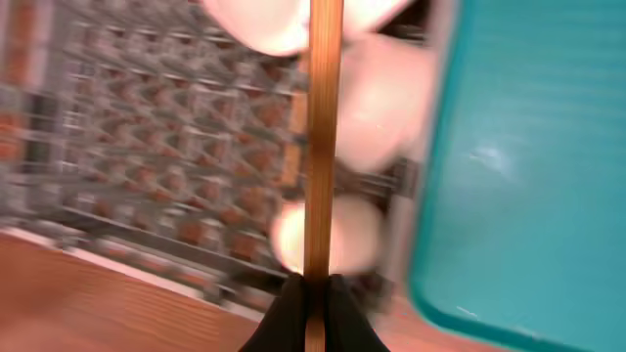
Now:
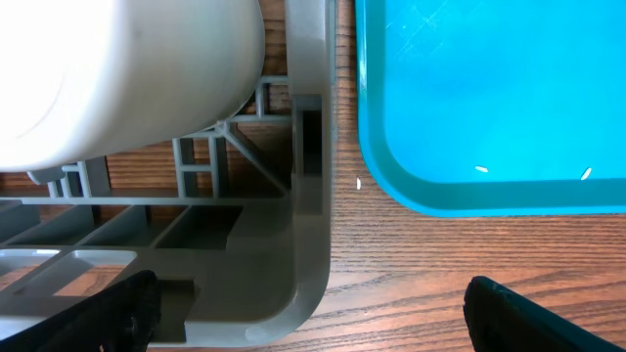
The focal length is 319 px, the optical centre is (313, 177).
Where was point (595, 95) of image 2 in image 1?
[527, 285]
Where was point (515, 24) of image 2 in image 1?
[487, 241]
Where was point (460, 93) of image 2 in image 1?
[456, 265]
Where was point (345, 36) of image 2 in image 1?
[404, 226]
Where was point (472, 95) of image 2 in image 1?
[462, 268]
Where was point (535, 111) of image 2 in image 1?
[495, 284]
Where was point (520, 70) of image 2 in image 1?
[488, 262]
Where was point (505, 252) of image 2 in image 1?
out of view
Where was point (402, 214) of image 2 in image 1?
[417, 319]
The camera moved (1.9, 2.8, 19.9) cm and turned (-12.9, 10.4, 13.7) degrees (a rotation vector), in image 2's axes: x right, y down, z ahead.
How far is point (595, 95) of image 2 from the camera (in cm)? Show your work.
In image 1: (527, 285)
Lens distortion: small
With the camera's turn undone = (527, 285) rotated by (12.9, -10.4, -13.7) degrees = (455, 164)
Parallax in x = 455 - 595 = -140 px
Pixels from centre = 455 - 313 = 142 px
Depth = (focal length * move right - pixels from centre * move ahead) / parallax = (319 * 1.9 - 142 * 19.9) / (-140) = (606.1 - 2825.8) / (-140) = -2219.7 / (-140) = 15.9 cm
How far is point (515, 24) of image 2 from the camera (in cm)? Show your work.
In image 1: (487, 241)
Lens distortion: small
With the camera's turn undone = (487, 241) rotated by (12.9, -10.4, -13.7) degrees = (418, 134)
Parallax in y = 134 - 24 = 110 px
Pixels from centre = 134 - 177 = -43 px
Depth = (focal length * move down - pixels from centre * move ahead) / parallax = (319 * 2.8 - (-43) * 19.9) / 110 = (893.2 - (-855.7)) / 110 = 1748.9 / 110 = 15.9 cm
